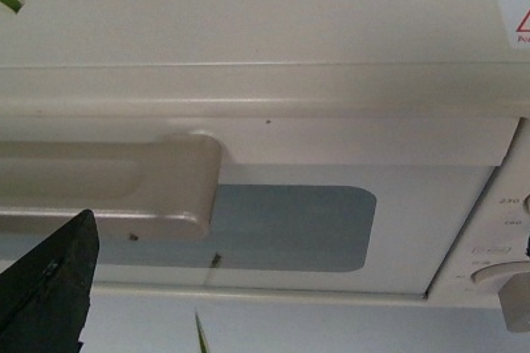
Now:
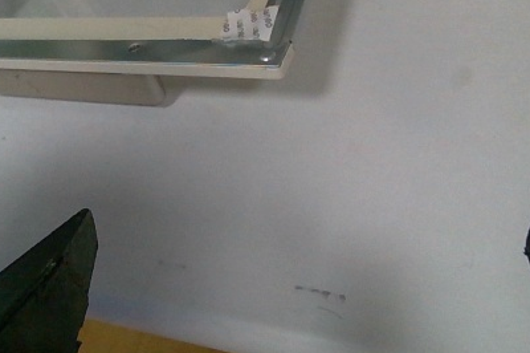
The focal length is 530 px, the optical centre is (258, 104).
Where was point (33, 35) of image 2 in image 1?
out of view
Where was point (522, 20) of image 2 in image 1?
out of view
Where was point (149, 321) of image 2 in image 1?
out of view
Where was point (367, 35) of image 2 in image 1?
out of view
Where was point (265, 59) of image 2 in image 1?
out of view
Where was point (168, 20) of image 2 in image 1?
out of view
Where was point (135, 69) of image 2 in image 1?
out of view
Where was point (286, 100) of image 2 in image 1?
out of view
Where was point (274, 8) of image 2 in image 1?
out of view
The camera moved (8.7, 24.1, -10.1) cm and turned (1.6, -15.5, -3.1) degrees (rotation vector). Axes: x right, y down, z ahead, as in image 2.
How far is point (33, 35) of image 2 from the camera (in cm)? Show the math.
In image 1: out of view, so can't triangulate
Depth by eye ≈ 30.7 cm
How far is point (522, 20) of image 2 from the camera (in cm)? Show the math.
In image 1: out of view, so can't triangulate
Depth by eye ≈ 27.3 cm
